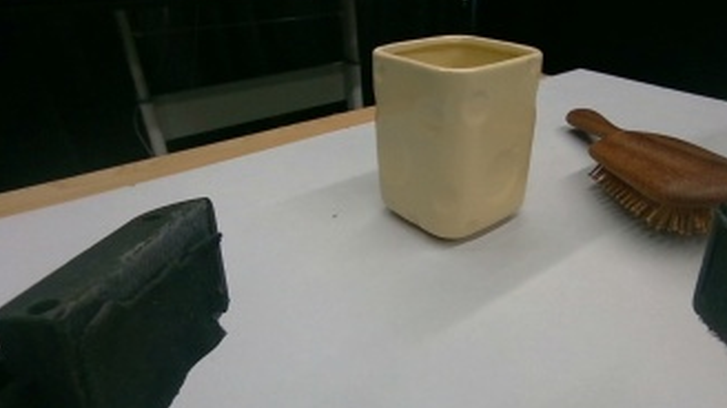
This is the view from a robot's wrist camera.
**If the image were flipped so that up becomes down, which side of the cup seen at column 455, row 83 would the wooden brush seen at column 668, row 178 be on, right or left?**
right

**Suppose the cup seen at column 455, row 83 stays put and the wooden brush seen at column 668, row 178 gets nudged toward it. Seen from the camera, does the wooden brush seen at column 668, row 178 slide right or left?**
left

